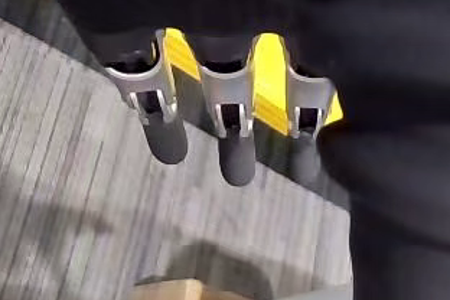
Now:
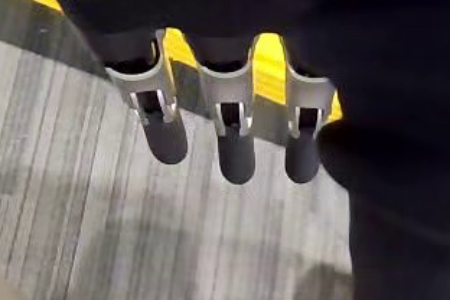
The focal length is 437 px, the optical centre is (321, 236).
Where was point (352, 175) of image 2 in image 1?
on the gripper
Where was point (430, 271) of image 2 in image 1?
on the gripper
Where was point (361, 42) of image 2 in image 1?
on the gripper
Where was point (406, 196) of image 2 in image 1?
on the gripper
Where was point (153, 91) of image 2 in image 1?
on the gripper
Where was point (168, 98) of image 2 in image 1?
on the gripper
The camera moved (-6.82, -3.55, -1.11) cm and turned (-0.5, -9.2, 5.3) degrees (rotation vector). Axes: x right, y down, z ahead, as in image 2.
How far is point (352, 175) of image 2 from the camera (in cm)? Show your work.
Match in image 1: it moves with the camera, so can't triangulate
Depth ≈ 7.8 cm
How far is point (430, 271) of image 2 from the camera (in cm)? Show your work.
Match in image 1: it moves with the camera, so can't triangulate
Depth ≈ 8.2 cm
